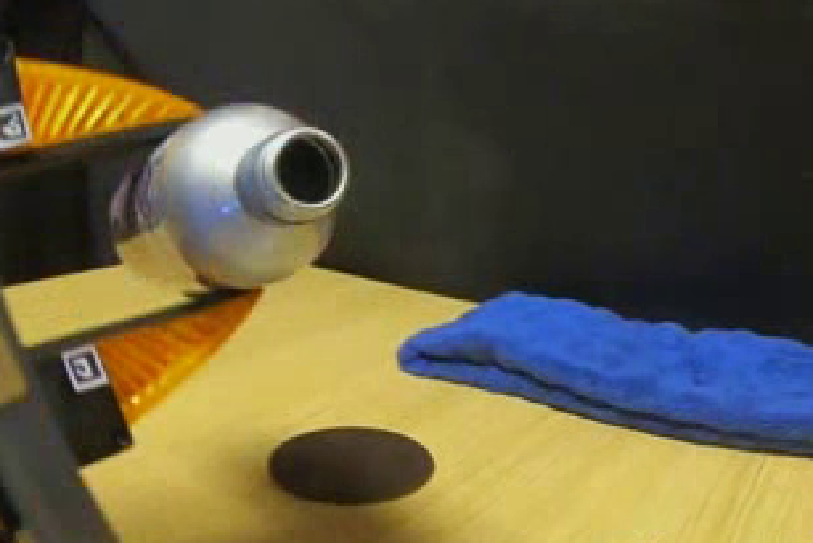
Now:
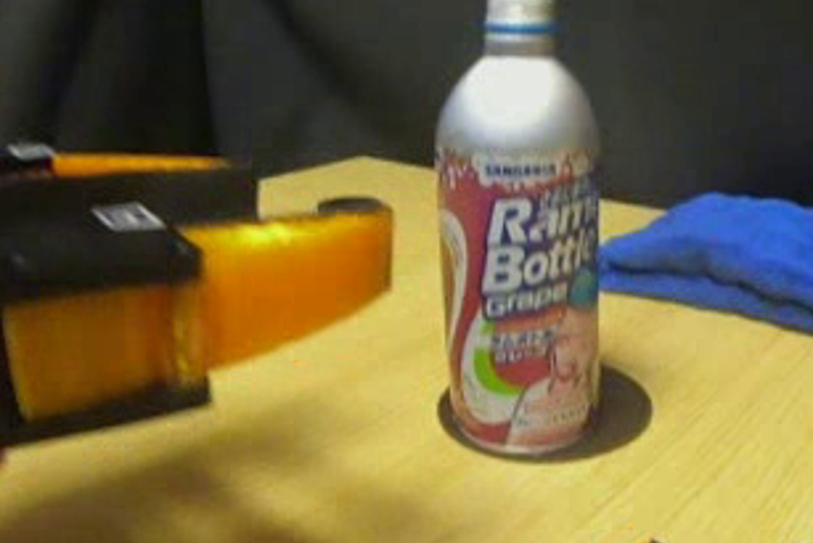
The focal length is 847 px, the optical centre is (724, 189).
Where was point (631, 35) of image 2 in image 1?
[447, 151]
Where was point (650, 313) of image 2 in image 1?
[445, 394]
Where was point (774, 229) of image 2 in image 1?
[559, 325]
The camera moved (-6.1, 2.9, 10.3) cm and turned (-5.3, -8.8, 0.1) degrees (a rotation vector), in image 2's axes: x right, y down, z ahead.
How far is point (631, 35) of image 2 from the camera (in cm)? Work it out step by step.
In image 1: (447, 151)
Lens distortion: too large to triangulate
Estimated depth: about 65.5 cm
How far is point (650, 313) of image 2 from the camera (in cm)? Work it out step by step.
In image 1: (445, 394)
Lens distortion: too large to triangulate
Estimated depth: about 48.3 cm
